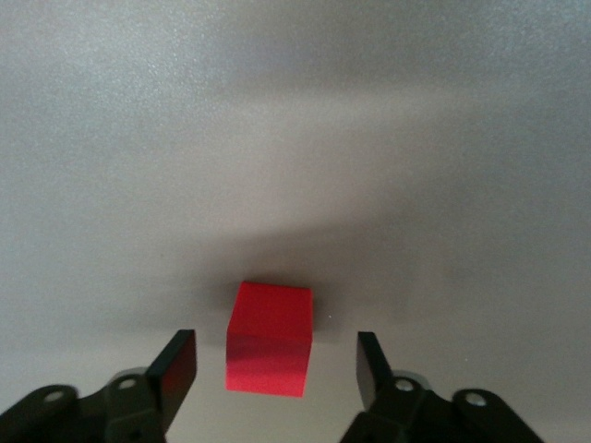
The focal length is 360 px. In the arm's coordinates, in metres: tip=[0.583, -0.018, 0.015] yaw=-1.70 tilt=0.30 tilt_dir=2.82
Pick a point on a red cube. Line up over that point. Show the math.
Red cube: at (270, 328)
Where the gripper would land: (275, 360)
Gap right in the image ≈ 0.000 m
Gap up in the image ≈ 0.025 m
Image right, in the arm's axes = (cos(yaw), sin(yaw)) = (cos(-1.70), sin(-1.70)) = (-0.129, -0.992)
Image up, in the arm's axes = (-sin(yaw), cos(yaw)) = (0.992, -0.129)
Move = gap right · image right + gap up · image up = 0.000 · (-0.129, -0.992) + 0.025 · (0.992, -0.129) = (0.025, -0.003) m
New position = tip + move = (0.583, -0.018) + (0.025, -0.003) = (0.608, -0.021) m
Length of the move = √(0.025² + (-0.003)²) = 0.025 m
Already lined up (within 0.02 m)? 0.025 ≥ 0.02, so no
